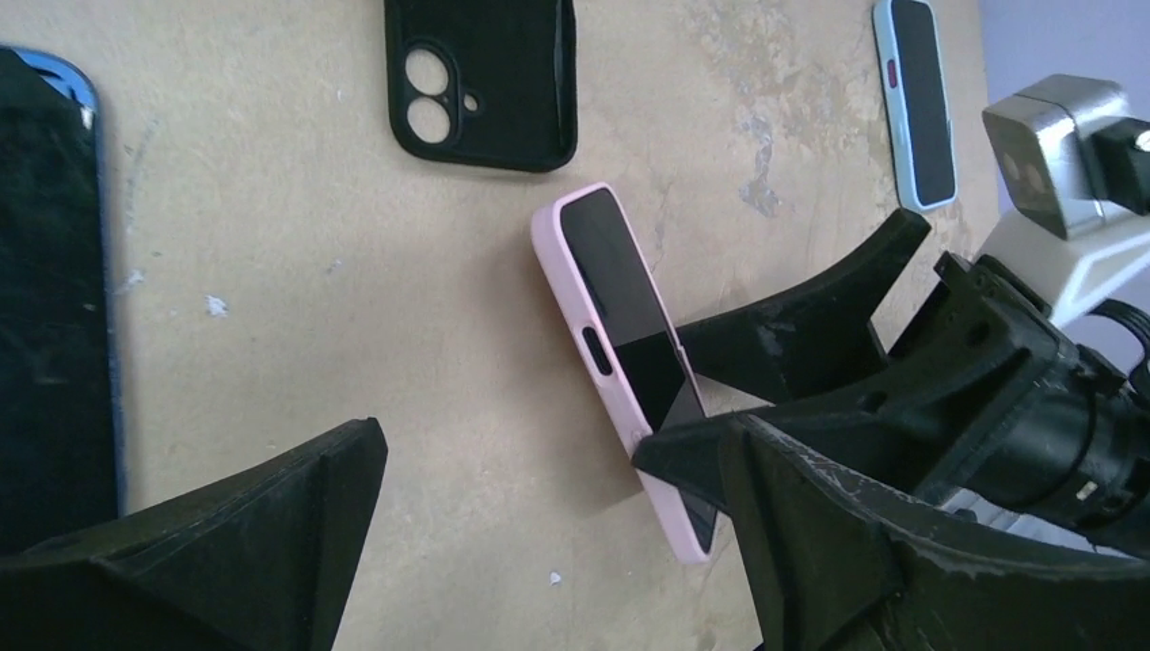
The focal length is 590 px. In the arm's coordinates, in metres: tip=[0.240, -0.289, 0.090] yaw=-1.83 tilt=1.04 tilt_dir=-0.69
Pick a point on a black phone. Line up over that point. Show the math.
Black phone: pixel (57, 360)
Spot straight below the gripper: (431, 410)
Error right in the picture ~ -0.104 m
Error up in the picture ~ 0.016 m
Picture right, in the arm's axes = (cos(yaw), sin(yaw)) = (cos(-1.83), sin(-1.83)) = (-0.256, -0.967)
Picture up, in the arm's axes = (-sin(yaw), cos(yaw)) = (0.967, -0.256)
Move = error right * picture right + error up * picture up = -0.104 * (-0.256, -0.967) + 0.016 * (0.967, -0.256) = (0.042, 0.096) m
New position = tip + move = (0.240, -0.289) + (0.042, 0.096) = (0.282, -0.193) m
Distance to move = sqrt(0.042**2 + 0.096**2) = 0.105 m
Lined up already (within 0.02 m)? 0.105 >= 0.02, so no
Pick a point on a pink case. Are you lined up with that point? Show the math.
Pink case: pixel (556, 261)
Spot straight below the gripper: (431, 410)
Error right in the picture ~ 0.026 m
Error up in the picture ~ 0.053 m
Picture right, in the arm's axes = (cos(yaw), sin(yaw)) = (cos(-1.83), sin(-1.83)) = (-0.256, -0.967)
Picture up, in the arm's axes = (-sin(yaw), cos(yaw)) = (0.967, -0.256)
Move = error right * picture right + error up * picture up = 0.026 * (-0.256, -0.967) + 0.053 * (0.967, -0.256) = (0.045, -0.039) m
New position = tip + move = (0.240, -0.289) + (0.045, -0.039) = (0.285, -0.328) m
Distance to move = sqrt(0.045**2 + (-0.039)**2) = 0.060 m
Lined up (within 0.02 m)? 0.060 >= 0.02, so no
